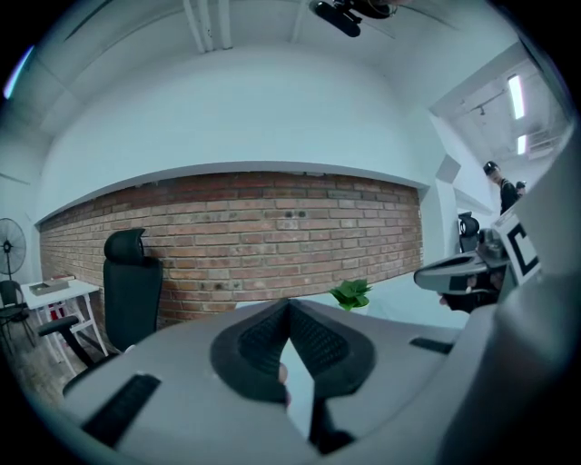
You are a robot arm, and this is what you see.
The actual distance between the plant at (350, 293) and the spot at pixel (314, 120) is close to 83 cm.
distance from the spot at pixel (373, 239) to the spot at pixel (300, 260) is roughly 49 cm
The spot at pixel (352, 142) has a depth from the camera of 65 cm.
